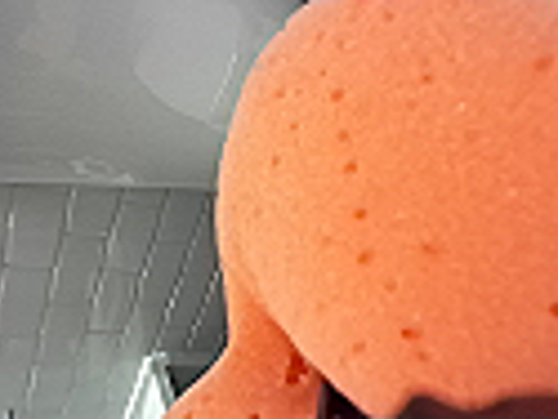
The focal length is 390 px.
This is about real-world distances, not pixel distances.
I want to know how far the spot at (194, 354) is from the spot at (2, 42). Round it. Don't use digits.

eighty centimetres

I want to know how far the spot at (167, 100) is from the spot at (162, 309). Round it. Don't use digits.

fifty-five centimetres

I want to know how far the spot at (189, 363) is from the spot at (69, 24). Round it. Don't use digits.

eighty centimetres

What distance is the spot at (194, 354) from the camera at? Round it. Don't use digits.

one hundred two centimetres

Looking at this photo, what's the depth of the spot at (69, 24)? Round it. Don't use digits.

forty-seven centimetres

